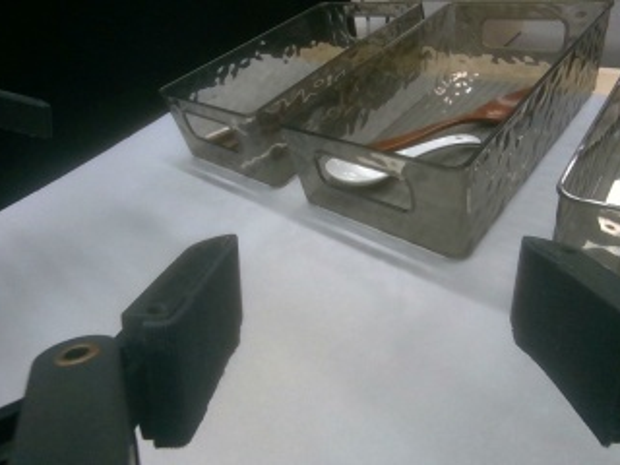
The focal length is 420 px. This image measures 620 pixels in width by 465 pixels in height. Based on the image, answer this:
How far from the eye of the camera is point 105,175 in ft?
1.628

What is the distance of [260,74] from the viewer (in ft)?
1.689

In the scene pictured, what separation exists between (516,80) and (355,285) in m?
0.297

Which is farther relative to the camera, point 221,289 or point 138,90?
point 138,90

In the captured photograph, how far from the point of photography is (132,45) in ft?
1.966

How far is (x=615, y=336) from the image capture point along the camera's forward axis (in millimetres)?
64

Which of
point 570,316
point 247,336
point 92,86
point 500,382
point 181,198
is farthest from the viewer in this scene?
point 92,86

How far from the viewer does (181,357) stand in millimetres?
67

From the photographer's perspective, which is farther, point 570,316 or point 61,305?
point 61,305

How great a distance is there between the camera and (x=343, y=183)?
33.3cm

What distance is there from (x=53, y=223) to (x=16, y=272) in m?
0.066

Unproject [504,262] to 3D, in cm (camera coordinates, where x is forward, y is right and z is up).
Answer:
(26.2, 12.5, -1.9)

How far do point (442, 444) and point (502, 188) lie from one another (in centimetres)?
16.6

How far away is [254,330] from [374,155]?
0.446 ft

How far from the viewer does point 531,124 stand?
277 millimetres

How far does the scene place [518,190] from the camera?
0.996 feet

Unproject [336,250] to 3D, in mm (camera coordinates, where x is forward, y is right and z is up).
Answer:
(311, 20, -14)

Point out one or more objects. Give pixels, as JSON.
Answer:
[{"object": "white spoon", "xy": [355, 173]}]
